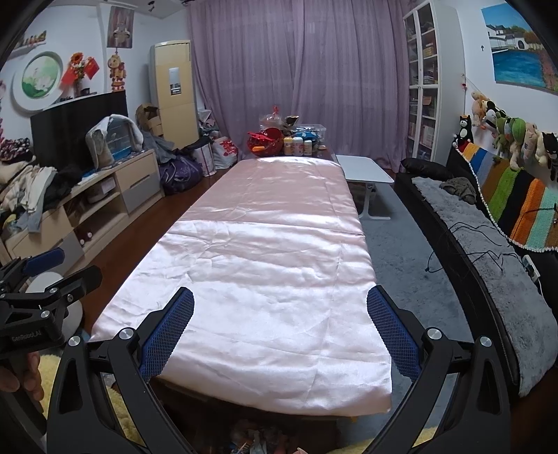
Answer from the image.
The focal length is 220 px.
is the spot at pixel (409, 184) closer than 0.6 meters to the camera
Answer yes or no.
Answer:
no
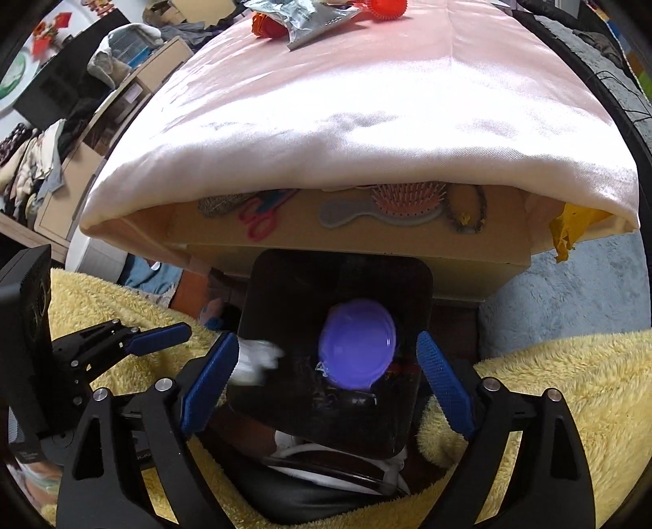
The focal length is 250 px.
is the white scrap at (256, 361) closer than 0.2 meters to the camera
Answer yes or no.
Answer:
no
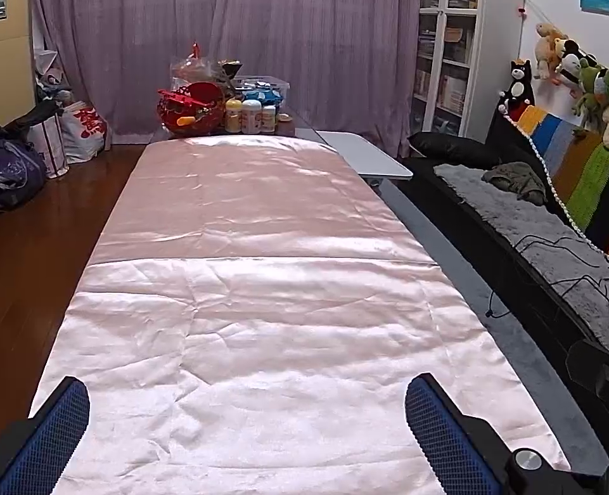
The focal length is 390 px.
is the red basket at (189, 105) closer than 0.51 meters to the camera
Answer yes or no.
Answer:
no
